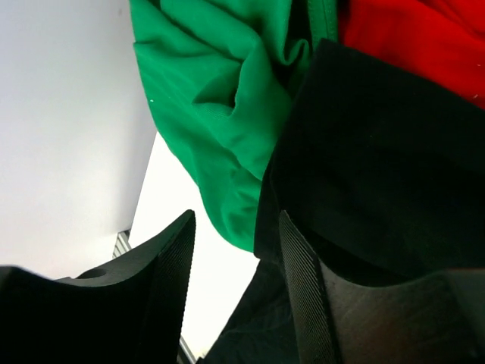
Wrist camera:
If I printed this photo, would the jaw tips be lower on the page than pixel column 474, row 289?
no
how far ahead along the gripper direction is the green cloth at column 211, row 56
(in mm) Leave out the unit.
94
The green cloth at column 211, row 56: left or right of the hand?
left
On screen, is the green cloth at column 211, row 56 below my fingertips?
no
